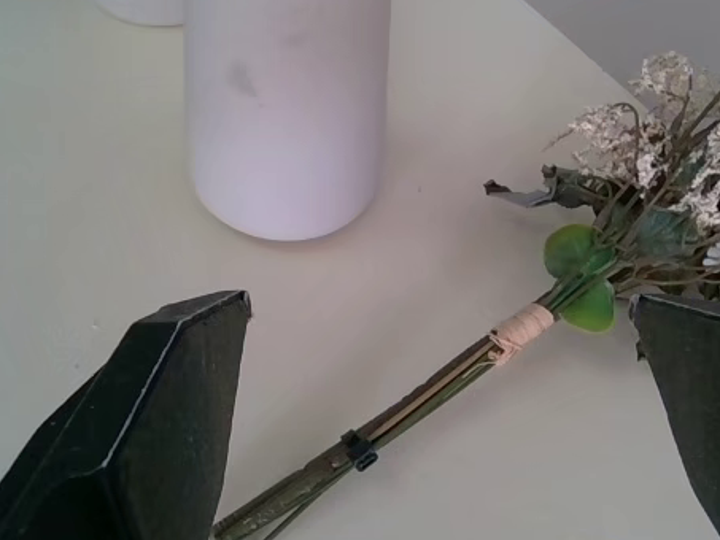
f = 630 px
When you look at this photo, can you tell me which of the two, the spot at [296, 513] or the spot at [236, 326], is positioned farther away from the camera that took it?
The spot at [296, 513] is more distant.
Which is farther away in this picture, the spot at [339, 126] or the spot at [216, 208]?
The spot at [216, 208] lies farther out.
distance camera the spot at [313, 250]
Somewhere near 27.4cm.
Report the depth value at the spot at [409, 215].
Maybe 29.4cm.
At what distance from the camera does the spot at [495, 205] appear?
30.5cm or so.
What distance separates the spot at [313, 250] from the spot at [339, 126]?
About 6.9cm apart.
